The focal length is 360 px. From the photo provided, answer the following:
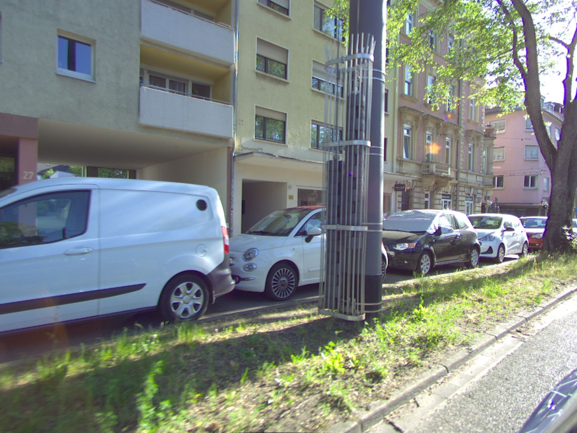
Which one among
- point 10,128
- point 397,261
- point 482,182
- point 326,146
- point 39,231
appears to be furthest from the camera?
point 482,182

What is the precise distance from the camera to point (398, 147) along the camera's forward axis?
21.8 m

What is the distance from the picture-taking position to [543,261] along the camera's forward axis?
9527 mm

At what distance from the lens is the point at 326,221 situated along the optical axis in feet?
13.9

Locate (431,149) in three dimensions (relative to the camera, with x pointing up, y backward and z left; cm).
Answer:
(448, -2505, -982)

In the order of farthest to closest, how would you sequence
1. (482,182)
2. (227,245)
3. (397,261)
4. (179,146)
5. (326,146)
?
(482,182) > (179,146) > (397,261) > (227,245) > (326,146)

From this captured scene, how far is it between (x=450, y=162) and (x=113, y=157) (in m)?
20.9

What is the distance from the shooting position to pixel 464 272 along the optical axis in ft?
26.6

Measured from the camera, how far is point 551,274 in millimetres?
8170

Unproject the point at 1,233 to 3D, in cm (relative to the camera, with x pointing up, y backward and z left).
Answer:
(-15, -314, 260)

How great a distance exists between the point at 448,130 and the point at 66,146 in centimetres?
2346

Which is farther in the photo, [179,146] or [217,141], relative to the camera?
[179,146]

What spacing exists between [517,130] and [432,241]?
131 ft

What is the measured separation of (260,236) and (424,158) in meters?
20.7

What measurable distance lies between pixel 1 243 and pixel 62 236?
0.48m

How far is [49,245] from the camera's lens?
3371mm

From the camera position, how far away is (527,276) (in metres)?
7.95

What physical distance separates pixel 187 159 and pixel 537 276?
14177 millimetres

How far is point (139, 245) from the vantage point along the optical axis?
3913 millimetres

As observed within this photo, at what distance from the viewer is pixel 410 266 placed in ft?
26.3

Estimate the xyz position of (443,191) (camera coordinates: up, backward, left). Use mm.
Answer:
(1681, -25513, -10861)

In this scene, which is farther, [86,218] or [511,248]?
[511,248]

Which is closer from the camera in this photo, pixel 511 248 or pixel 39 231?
pixel 39 231
